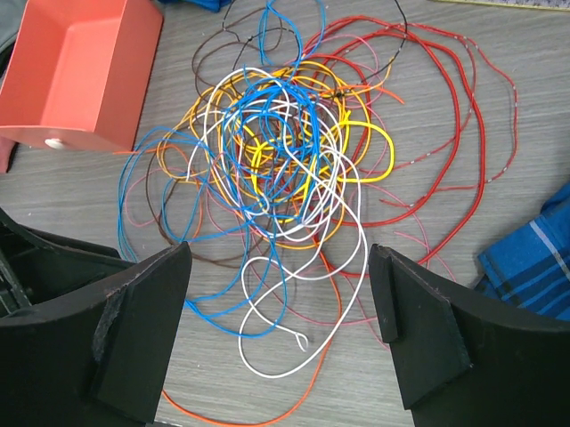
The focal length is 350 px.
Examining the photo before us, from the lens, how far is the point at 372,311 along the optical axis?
0.296 metres

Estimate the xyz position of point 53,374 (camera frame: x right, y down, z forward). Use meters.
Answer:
(-0.043, 0.030, 0.064)

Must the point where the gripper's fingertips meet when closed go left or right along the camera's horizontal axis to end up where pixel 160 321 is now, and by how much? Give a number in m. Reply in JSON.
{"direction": "left", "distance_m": 0.039}

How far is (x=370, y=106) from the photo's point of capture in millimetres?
332

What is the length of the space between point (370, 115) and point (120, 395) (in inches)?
11.95

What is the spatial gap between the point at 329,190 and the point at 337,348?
13.6 cm

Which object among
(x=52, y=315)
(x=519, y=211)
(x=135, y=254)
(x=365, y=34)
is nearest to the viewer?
(x=52, y=315)

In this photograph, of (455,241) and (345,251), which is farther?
(345,251)

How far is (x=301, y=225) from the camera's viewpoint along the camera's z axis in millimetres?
309

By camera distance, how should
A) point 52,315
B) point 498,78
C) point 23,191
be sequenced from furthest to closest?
1. point 23,191
2. point 498,78
3. point 52,315

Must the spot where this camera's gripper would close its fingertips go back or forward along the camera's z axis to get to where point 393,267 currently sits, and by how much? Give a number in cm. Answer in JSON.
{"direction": "back", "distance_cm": 2.3}

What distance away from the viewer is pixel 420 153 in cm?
30.8

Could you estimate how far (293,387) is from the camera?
0.305 m

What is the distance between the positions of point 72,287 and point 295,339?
18.3cm

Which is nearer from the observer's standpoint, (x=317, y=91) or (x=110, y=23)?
(x=317, y=91)

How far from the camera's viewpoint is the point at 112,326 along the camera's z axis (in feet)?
0.278

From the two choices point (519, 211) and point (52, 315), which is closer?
point (52, 315)

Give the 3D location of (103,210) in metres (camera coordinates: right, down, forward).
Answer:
(-0.221, -0.003, 0.420)

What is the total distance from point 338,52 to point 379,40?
4.1 cm

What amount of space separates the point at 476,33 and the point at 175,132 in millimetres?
322

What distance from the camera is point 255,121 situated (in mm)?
366

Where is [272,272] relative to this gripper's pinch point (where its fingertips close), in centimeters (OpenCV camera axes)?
(-1.1, 3.9, 18.3)

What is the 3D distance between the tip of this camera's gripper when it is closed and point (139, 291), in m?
0.064

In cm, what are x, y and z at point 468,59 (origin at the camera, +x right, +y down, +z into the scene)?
(16.4, -13.8, 31.0)

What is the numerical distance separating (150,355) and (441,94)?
0.312 meters

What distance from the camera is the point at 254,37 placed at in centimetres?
39.5

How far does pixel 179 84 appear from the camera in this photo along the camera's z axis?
0.419 metres
